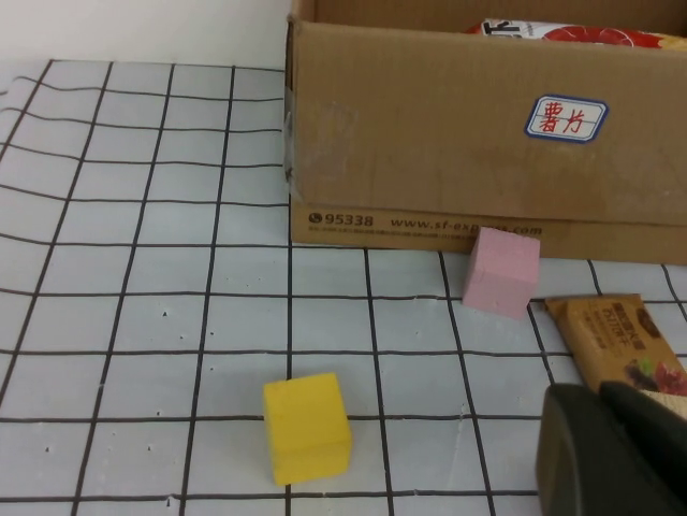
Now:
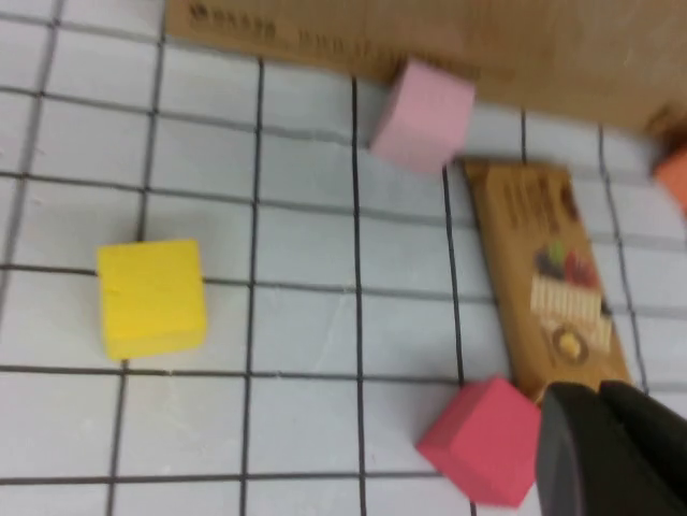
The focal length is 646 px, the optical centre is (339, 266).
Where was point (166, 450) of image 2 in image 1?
out of view
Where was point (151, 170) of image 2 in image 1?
[292, 337]
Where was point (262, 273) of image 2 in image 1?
[388, 409]
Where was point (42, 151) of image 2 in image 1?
[211, 332]
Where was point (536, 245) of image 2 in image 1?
[625, 361]
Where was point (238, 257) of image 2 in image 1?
[368, 396]
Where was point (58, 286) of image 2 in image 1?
[231, 431]
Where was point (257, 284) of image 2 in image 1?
[386, 417]
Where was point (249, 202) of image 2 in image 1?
[371, 353]
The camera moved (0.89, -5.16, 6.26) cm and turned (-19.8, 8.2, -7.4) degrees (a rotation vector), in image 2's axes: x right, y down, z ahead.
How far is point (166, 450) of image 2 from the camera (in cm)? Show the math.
Same point in image 1: out of view, so can't triangulate
Depth by eye ≈ 26.1 cm
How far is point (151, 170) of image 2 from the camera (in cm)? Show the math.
Same point in image 1: (292, 337)
Lens distortion: small
Corrected for the turn = (292, 337) rotated by (19.8, -8.2, 7.4) degrees = (200, 97)
Shift in y = 97 - 170 = -73 px
Pixels from centre = 97 - 266 = -169 px
Depth = (focal length × move down - pixels from centre × move ahead) / shift = (646 × (-5.16) - (-169) × 6.26) / (-73) = (-3333.36 - (-1057.94)) / (-73) = -2275.42 / (-73) = 31.2 cm
